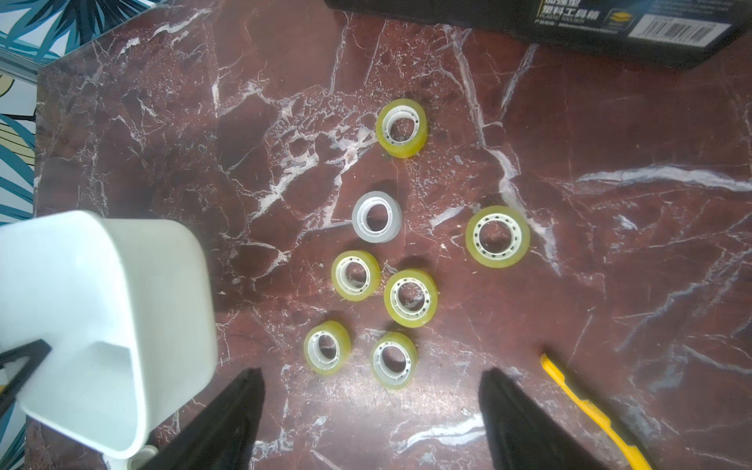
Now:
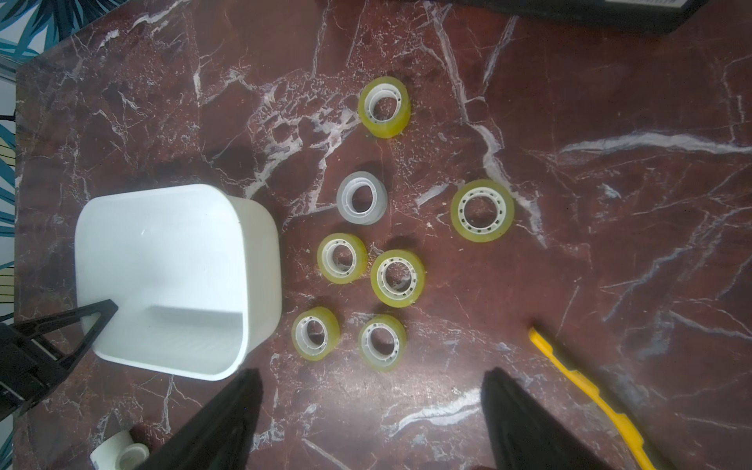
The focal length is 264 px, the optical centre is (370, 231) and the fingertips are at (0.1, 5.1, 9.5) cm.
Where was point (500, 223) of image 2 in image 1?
[515, 250]
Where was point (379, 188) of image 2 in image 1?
[395, 207]
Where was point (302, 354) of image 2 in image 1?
[314, 367]
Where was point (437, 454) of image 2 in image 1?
out of view
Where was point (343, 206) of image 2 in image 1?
[358, 225]
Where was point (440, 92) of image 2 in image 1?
[457, 115]
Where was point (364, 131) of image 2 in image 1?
[381, 150]
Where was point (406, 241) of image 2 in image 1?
[420, 261]
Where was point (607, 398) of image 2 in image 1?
[618, 429]
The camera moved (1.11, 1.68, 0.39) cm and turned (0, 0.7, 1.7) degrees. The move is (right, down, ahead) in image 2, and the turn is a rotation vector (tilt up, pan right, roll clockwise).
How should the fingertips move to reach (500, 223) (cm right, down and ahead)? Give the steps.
In image 1: (515, 250)
Lens distortion: small, but non-square pixels can throw off triangulation
Depth by eye ≈ 21.0 cm
Right of the camera = (x − centre x) × depth ÷ focal length = (500 − 370) × 21.0 ÷ 264 = 10.3 cm
Down from the camera = (y − centre y) × depth ÷ focal length = (223 − 231) × 21.0 ÷ 264 = -0.6 cm
From the fingertips = (right, down, depth) − fingertips = (10.3, -0.6, 21.0) − (0.1, 5.1, 9.5) = (10.2, -5.7, 11.5) cm
Between the fingers? no
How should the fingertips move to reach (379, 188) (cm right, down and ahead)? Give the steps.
In image 1: (395, 207)
Lens distortion: small
With the camera's turn undone = (395, 207) rotated by (0, -0.7, -1.7) degrees = (391, 206)
Parallax in y = 206 − 188 = 18 px
Pixels from centre = 206 − 231 = -25 px
Depth = (focal length × move down − pixels from centre × move ahead) ÷ parallax = (264 × 1.68 − (-25) × 0.39) ÷ 18 = (443.52 − (-9.75)) ÷ 18 = 453.27 ÷ 18 = 25.2 cm
Right of the camera ≈ 0.9 cm
Down from the camera ≈ -3.9 cm
From the fingertips = (right, down, depth) − fingertips = (0.9, -3.9, 25.2) − (0.1, 5.1, 9.5) = (0.8, -9.0, 15.7) cm
Between the fingers? no
